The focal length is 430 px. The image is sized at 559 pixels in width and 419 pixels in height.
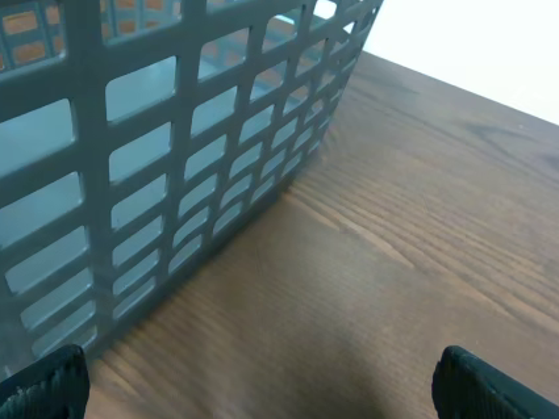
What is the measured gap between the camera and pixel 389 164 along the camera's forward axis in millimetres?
406

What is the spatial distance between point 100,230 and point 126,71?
56 mm

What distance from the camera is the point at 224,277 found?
0.278 meters

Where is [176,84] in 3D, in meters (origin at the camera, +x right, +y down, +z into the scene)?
(-0.031, -0.038, 0.129)

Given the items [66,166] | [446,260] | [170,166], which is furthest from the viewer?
[446,260]

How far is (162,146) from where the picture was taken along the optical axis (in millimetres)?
159

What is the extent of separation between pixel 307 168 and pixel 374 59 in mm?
276

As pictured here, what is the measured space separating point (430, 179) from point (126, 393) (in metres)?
0.313

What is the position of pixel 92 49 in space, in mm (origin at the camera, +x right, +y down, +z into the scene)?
(-42, -36, 95)

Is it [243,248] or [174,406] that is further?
[243,248]

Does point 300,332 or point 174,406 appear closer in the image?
point 174,406

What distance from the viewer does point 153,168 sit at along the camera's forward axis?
0.471 feet

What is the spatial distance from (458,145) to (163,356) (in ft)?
1.201

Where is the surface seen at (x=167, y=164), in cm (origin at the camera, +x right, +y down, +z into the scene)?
(-4.0, -1.6, 14.9)

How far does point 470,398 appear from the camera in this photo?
0.080m

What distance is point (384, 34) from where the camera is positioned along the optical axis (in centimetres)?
57.9

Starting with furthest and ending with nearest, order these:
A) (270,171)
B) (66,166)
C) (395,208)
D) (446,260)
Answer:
1. (395,208)
2. (446,260)
3. (270,171)
4. (66,166)

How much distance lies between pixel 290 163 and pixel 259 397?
0.146 meters

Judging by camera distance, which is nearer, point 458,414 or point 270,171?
point 458,414

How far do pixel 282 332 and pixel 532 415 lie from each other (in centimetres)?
20.1

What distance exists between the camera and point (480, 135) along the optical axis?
1.565 feet

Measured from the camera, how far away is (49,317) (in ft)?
0.477

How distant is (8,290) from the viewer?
4.69 inches
